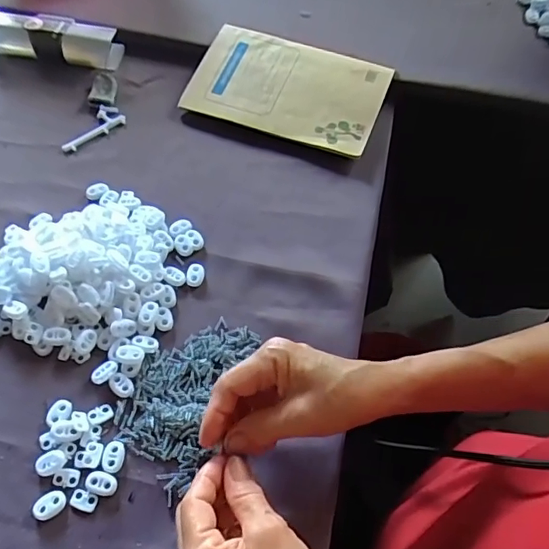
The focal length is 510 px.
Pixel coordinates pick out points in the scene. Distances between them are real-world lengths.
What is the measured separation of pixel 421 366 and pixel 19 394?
1.001 feet

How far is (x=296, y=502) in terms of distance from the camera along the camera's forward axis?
1.166 ft

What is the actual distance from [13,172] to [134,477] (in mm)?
345

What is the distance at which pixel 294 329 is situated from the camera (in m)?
0.440

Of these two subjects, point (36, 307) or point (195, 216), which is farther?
point (195, 216)

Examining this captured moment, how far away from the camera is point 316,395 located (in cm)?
30.9

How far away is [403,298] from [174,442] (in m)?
0.718

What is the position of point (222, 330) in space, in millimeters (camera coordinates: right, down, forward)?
(-45, 49, 430)

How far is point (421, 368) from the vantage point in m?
0.336

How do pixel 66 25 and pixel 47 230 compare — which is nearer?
pixel 47 230

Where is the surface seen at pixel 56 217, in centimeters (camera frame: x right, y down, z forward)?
(-21.2, -5.4, 48.8)

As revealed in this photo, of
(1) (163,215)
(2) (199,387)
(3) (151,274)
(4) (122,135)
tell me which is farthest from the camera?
(4) (122,135)

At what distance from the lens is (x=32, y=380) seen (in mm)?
396

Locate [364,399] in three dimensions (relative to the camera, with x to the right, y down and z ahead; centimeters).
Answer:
(5.5, 7.9, 31.7)

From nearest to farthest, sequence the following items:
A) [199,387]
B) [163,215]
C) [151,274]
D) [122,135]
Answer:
1. [199,387]
2. [151,274]
3. [163,215]
4. [122,135]

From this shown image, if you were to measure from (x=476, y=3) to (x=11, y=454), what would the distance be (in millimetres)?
776

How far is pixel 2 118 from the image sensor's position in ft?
1.861

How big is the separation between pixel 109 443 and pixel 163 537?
7.8cm

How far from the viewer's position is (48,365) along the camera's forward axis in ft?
1.324

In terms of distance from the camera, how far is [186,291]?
0.453 metres

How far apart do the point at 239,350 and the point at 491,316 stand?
74.6 centimetres

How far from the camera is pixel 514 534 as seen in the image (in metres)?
0.286

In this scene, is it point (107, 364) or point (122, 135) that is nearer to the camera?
point (107, 364)
